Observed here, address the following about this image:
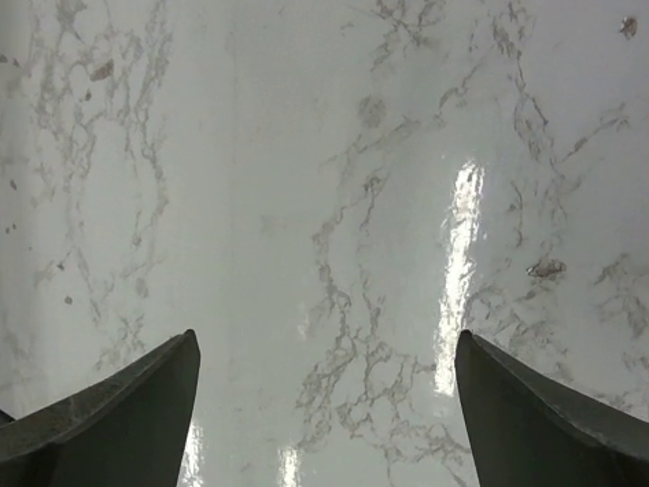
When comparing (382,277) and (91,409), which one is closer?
(91,409)

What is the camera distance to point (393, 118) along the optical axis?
22.4 cm

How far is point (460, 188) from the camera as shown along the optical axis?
0.21 meters

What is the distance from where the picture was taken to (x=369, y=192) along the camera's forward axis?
235 mm

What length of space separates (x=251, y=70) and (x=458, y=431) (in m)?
0.19

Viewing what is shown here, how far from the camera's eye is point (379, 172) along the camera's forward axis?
231mm

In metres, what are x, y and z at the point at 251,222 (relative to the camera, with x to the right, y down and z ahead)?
(-0.037, -0.010, 0.278)

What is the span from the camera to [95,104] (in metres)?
0.34

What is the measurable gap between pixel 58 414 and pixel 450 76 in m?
0.18

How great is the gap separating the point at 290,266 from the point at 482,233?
9.9 centimetres

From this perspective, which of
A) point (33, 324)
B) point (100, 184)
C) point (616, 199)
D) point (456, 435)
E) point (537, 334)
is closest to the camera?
point (616, 199)

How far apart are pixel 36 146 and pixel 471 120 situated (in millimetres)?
324

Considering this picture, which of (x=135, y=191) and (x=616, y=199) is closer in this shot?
(x=616, y=199)

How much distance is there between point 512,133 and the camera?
0.646ft

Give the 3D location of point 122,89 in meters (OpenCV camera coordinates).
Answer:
(-0.120, -0.091, 0.326)

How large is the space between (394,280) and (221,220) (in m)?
0.11

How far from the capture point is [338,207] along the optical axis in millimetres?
246

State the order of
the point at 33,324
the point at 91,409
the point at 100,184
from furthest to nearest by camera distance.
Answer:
the point at 33,324 → the point at 100,184 → the point at 91,409

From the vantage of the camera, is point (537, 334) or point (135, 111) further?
point (135, 111)

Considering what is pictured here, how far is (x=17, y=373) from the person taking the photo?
0.47 metres

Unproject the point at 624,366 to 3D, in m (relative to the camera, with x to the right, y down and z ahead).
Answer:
(0.105, 0.043, 0.183)

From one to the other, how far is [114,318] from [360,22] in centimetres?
25.3

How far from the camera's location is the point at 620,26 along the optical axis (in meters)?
0.17
